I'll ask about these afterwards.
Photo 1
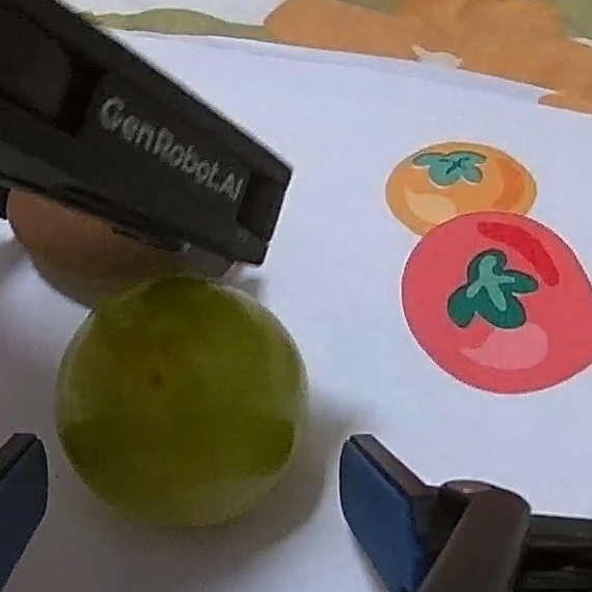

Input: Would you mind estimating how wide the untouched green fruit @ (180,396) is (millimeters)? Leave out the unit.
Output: 50
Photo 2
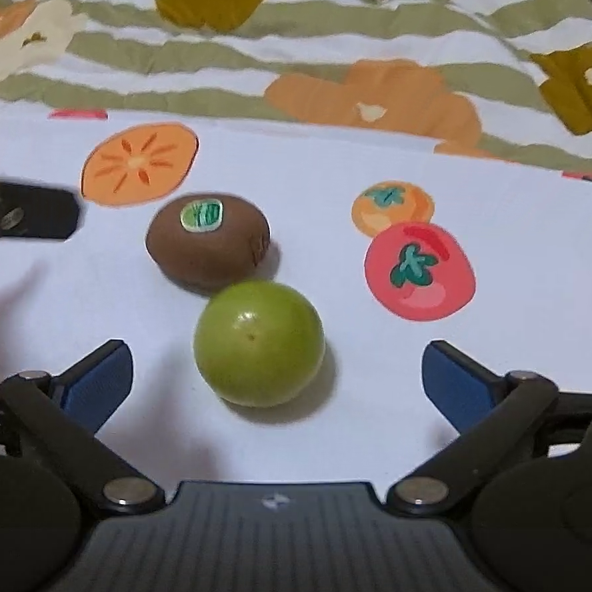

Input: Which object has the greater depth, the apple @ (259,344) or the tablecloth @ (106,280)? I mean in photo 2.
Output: tablecloth
